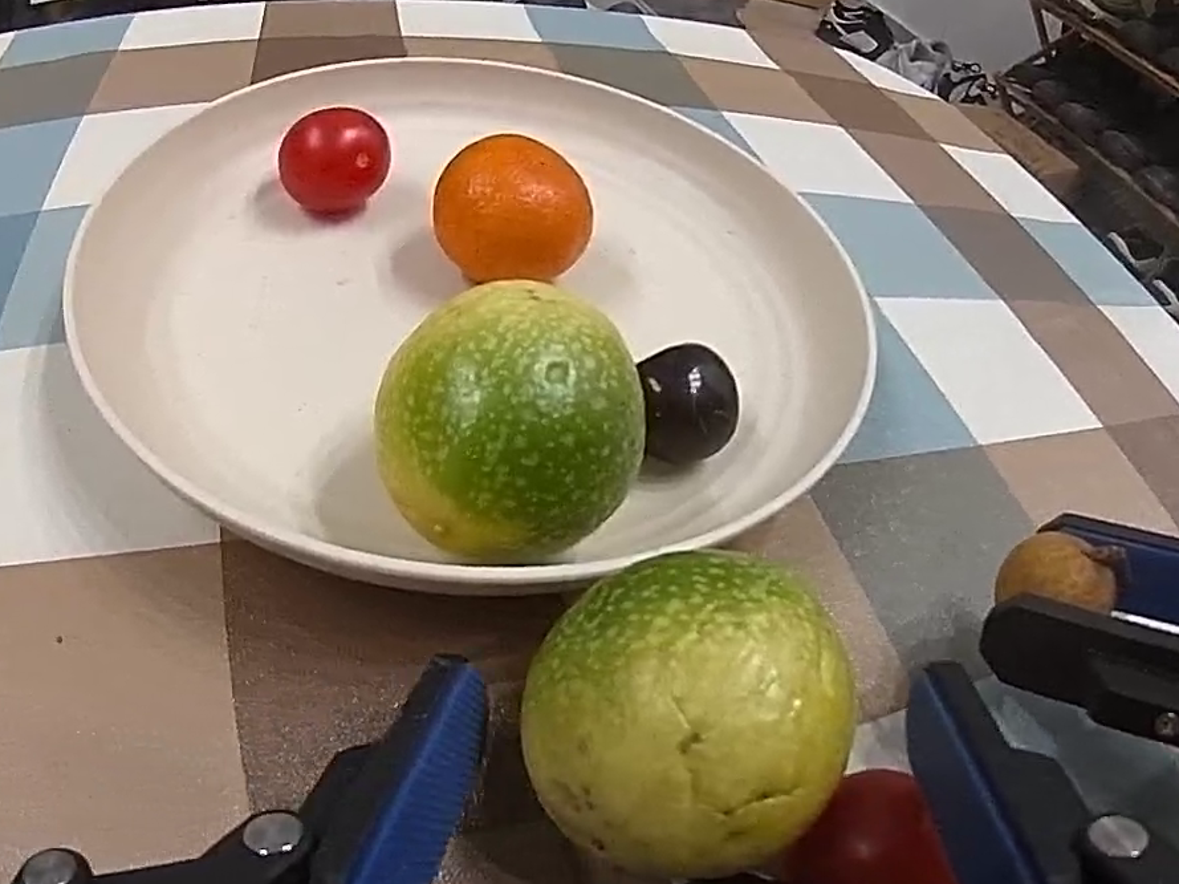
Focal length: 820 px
How wide is the large green fruit at (691, 702), so I know how far to open the claw (mm)?
approx. 46 mm
Work out how far the plate at (235, 331) is from the camera's viewpoint. Measure in mm.
approx. 169 mm
Depth estimate for the large green fruit at (691, 702), please. Measure in mm.
approx. 98 mm
From the camera, how far is the red fruit at (337, 157) (mm)?
approx. 189 mm
